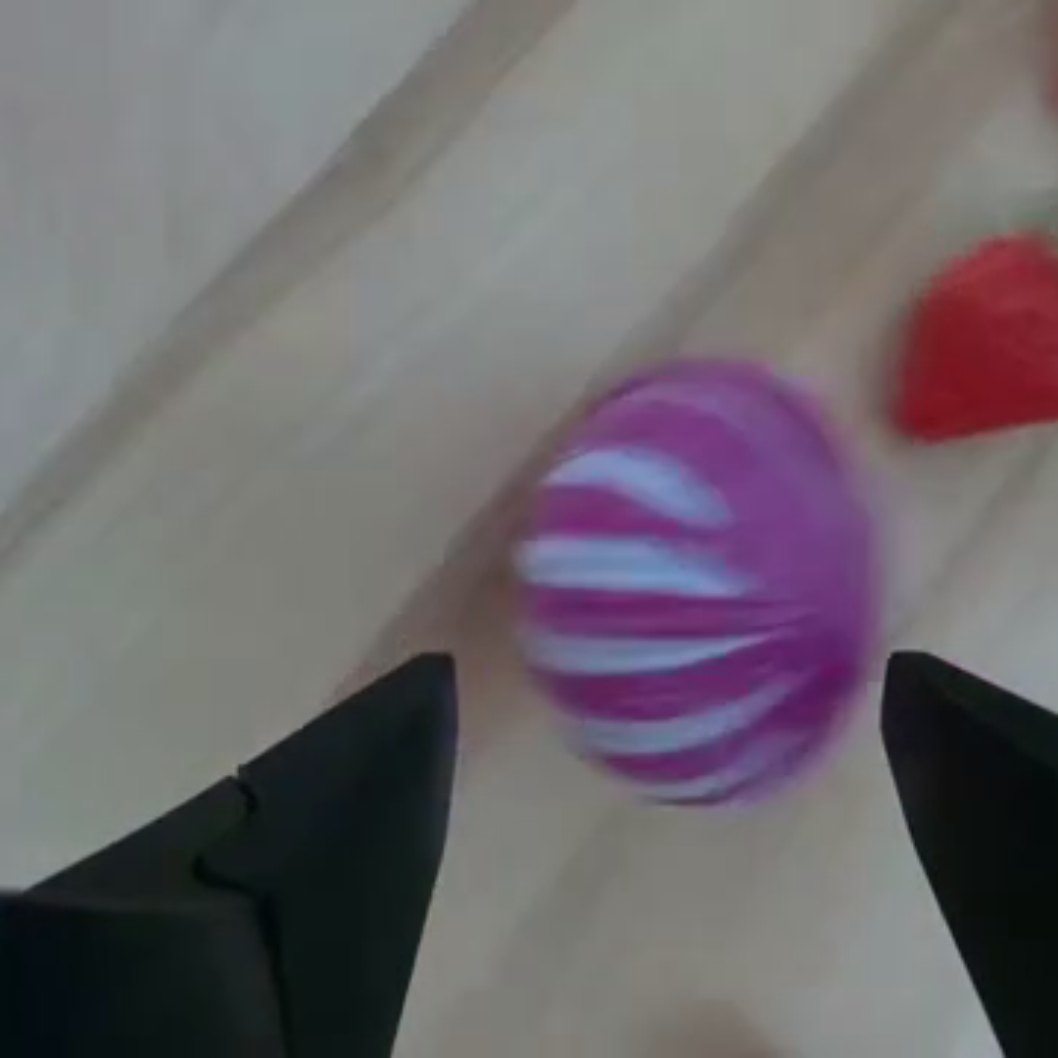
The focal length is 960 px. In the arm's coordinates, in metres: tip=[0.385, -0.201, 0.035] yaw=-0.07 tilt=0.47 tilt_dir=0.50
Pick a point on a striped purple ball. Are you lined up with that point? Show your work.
Striped purple ball: pixel (692, 577)
Spot straight below the gripper: (680, 703)
Gap right in the picture ~ -0.001 m
Gap up in the picture ~ 0.015 m
Picture right, in the arm's axes = (cos(yaw), sin(yaw)) = (cos(-0.07), sin(-0.07)) = (0.998, -0.070)
Picture up, in the arm's axes = (-sin(yaw), cos(yaw)) = (0.070, 0.998)
Move = gap right * picture right + gap up * picture up = -0.001 * (0.998, -0.070) + 0.015 * (0.070, 0.998) = (0.000, 0.015) m
Target = tip + move = (0.385, -0.201) + (0.000, 0.015) = (0.385, -0.186) m
Length of the move = sqrt(0.000**2 + 0.015**2) = 0.015 m
Lined up (within 0.02 m)? 0.015 < 0.02, so yes
